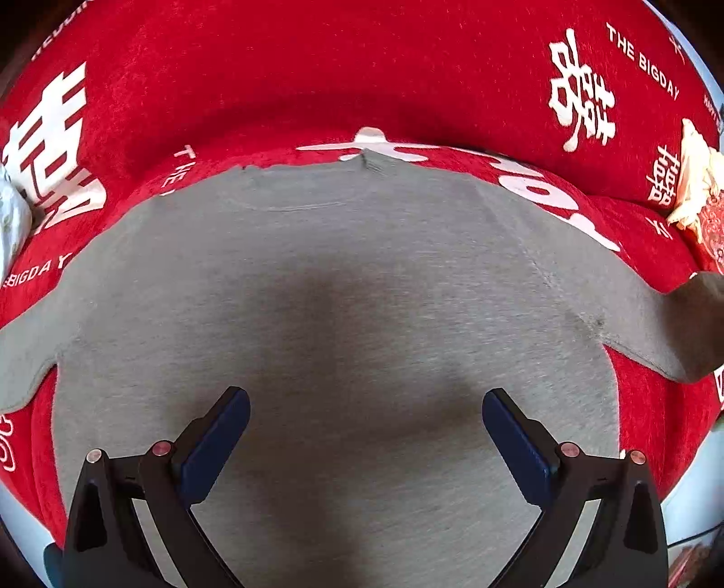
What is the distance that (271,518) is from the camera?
0.100m

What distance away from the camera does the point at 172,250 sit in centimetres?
17.8

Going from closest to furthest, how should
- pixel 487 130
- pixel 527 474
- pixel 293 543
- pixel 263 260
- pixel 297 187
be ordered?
pixel 527 474 → pixel 293 543 → pixel 263 260 → pixel 297 187 → pixel 487 130

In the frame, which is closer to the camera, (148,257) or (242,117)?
(148,257)

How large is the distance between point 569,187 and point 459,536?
464 millimetres

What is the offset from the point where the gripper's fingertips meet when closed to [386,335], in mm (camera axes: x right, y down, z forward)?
(12, -20, 22)

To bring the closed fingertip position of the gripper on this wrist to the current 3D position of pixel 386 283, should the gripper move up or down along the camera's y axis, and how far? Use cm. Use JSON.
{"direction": "up", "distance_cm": 5.0}

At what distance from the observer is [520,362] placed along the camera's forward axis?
0.481ft

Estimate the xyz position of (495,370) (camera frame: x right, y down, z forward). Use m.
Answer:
(0.074, 0.035, 0.144)

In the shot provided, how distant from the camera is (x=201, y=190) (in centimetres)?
22.0

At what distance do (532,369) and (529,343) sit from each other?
1.7cm

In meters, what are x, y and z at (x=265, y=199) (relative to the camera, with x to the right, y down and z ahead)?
(-0.084, -0.093, 0.214)

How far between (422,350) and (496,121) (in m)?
0.309

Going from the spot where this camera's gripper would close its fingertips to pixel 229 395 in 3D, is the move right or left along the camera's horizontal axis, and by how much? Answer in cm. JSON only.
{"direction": "left", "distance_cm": 5.2}

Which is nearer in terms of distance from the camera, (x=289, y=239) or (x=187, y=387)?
(x=187, y=387)

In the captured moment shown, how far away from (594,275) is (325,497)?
27.0cm

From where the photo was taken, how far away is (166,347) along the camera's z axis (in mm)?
138

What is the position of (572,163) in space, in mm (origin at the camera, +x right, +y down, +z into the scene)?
(327, -229, 304)

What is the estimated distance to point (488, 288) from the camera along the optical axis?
0.173 m

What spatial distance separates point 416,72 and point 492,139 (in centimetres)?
13.6

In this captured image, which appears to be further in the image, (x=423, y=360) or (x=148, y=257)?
(x=148, y=257)

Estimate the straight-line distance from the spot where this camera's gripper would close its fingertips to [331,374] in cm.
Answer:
1.9

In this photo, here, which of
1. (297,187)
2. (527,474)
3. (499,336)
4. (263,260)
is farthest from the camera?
(297,187)

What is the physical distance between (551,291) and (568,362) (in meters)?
0.056

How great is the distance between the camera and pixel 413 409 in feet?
0.433

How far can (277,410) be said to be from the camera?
0.419ft

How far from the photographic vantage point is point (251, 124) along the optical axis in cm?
25.8
